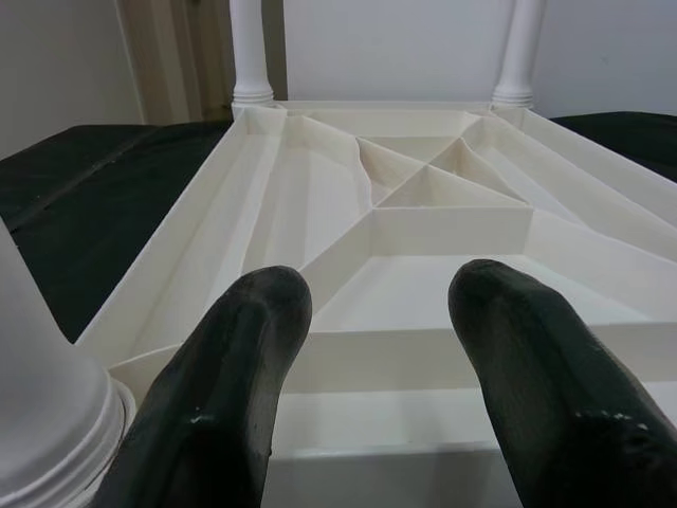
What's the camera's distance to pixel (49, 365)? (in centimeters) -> In camera coordinates, pixel (49, 365) has a depth of 10.4 cm.
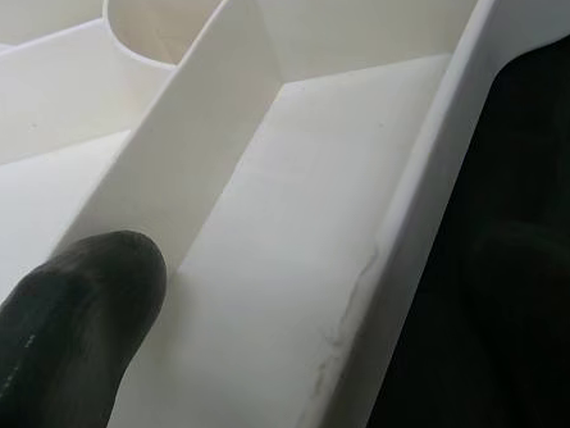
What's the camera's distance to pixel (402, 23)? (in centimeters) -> In camera coordinates, pixel (402, 23) has a depth of 12.3 cm.
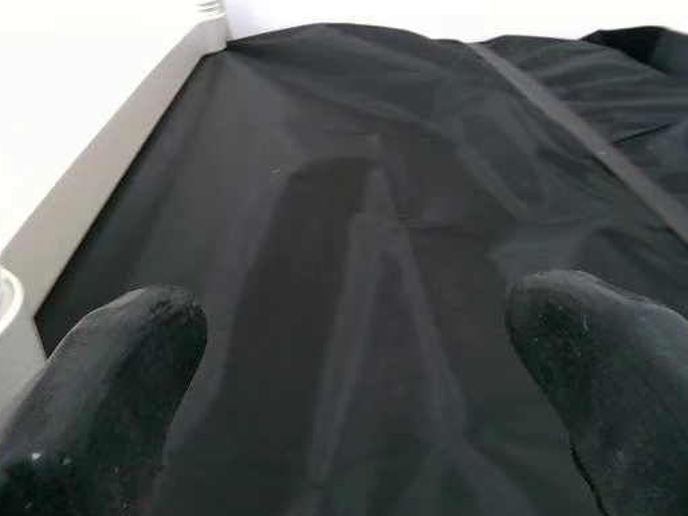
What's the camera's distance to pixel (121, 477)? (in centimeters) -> In camera coordinates, pixel (121, 477) has a depth of 6.8 cm.
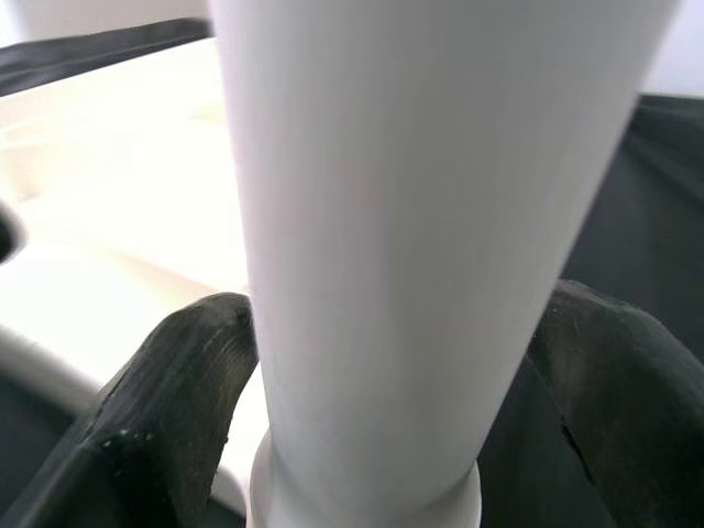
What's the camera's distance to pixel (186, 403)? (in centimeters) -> In camera coordinates, pixel (186, 403) has a depth of 6.2 cm.
